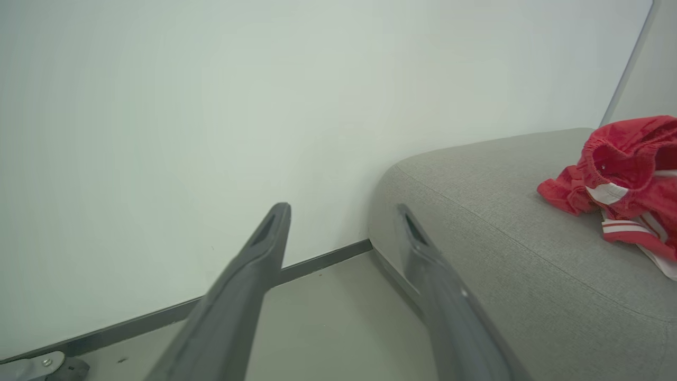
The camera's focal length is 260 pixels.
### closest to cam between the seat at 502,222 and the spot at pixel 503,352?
Of the seat at 502,222 and the spot at pixel 503,352, the camera is closer to the spot at pixel 503,352.

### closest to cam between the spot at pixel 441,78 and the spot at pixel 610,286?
Of the spot at pixel 441,78 and the spot at pixel 610,286, the camera is closer to the spot at pixel 610,286.

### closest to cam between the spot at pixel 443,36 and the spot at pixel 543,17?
Of the spot at pixel 443,36 and the spot at pixel 543,17, the camera is closer to the spot at pixel 443,36.

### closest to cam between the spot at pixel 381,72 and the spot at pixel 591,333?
Of the spot at pixel 381,72 and the spot at pixel 591,333, the camera is closer to the spot at pixel 591,333.

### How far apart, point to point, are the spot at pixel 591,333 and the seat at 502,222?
The seat at 502,222 lies at a distance from the spot at pixel 591,333 of about 175mm.

